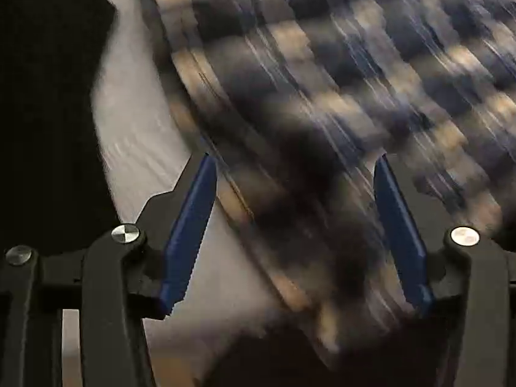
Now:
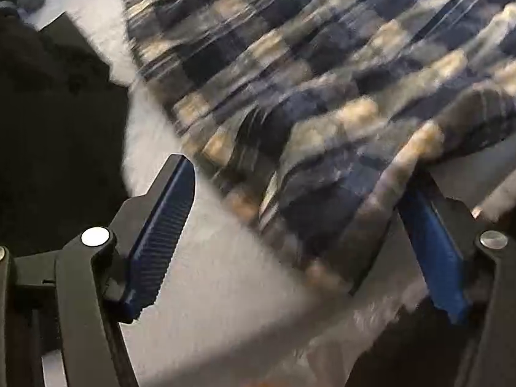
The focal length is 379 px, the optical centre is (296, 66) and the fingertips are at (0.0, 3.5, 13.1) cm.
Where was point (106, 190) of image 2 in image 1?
[77, 134]
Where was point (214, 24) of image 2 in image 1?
out of view
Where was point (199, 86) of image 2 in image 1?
[206, 47]
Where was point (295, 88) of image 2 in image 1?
[315, 101]
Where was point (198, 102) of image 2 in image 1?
[205, 67]
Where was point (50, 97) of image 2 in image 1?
out of view
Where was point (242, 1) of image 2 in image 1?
out of view
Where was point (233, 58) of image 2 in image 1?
[249, 31]
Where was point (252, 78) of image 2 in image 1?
[270, 64]
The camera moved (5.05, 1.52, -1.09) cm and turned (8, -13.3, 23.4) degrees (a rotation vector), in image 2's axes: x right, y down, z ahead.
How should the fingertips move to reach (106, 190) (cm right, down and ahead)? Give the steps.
Same point in image 1: (77, 134)
Lens distortion: large, but it mostly cancels out here
Without the rotation = (77, 134) rotated by (-8, 13.3, -23.4) degrees = (225, 243)
Parallax in x = 225 - 106 = 119 px
Pixels from centre = 225 - 296 = -71 px
Depth = (focal length · move right - pixels from centre · move ahead) / parallax = (379 · 5.05 - (-71) · (-1.09)) / 119 = (1913.95 - 77.39) / 119 = 1836.56 / 119 = 15.4 cm
Right of the camera ≈ -8.9 cm
Down from the camera ≈ 5.8 cm
Offset = (right, down, depth) - fingertips = (-8.9, 5.8, 15.4) - (0.0, 3.5, 13.1) = (-8.9, 2.3, 2.3) cm
Between the fingers? no
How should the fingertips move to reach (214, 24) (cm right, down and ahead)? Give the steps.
Same point in image 1: out of view, so can't triangulate
Estimated depth ≈ 19.8 cm
Right of the camera = (x - centre x) · depth / focal length = (214 - 296) · 19.8 / 379 = -4.3 cm
Down from the camera = (y - centre y) · depth / focal length = (24 - 66) · 19.8 / 379 = -2.2 cm
Offset = (right, down, depth) - fingertips = (-4.3, -2.2, 19.8) - (0.0, 3.5, 13.1) = (-4.3, -5.7, 6.7) cm
Between the fingers? no
